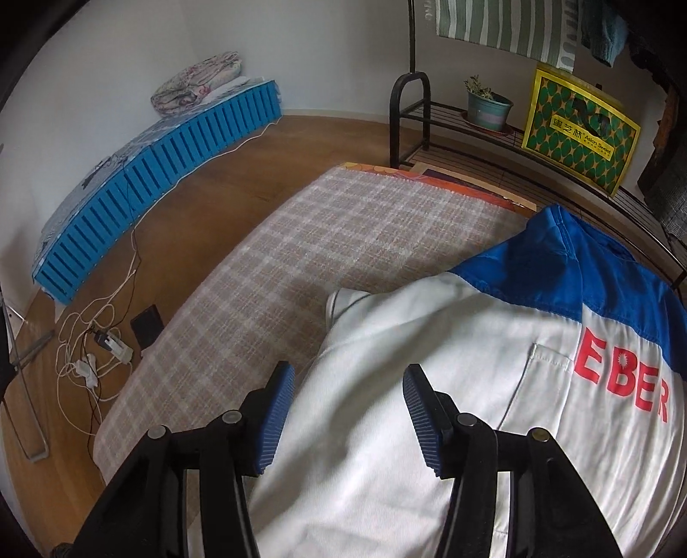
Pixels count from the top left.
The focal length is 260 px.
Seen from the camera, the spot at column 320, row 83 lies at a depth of 116.4 centimeters.
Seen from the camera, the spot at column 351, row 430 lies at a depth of 17.3 centimeters.
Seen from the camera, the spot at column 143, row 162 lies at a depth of 90.1 centimeters.
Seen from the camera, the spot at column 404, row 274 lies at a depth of 26.8 centimeters.
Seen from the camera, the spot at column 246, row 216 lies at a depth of 84.6 centimeters.
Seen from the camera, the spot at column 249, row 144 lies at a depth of 124.1 centimeters.
